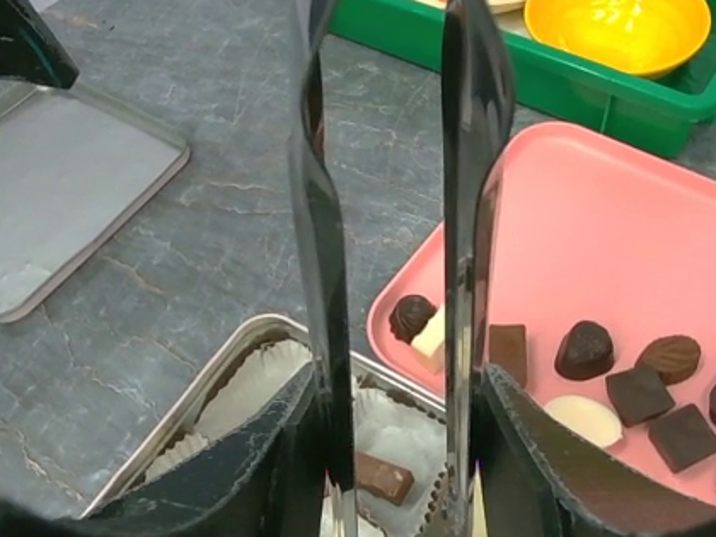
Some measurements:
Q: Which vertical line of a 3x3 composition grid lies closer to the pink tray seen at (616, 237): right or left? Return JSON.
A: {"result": "right"}
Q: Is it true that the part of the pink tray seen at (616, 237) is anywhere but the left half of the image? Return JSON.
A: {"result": "yes"}
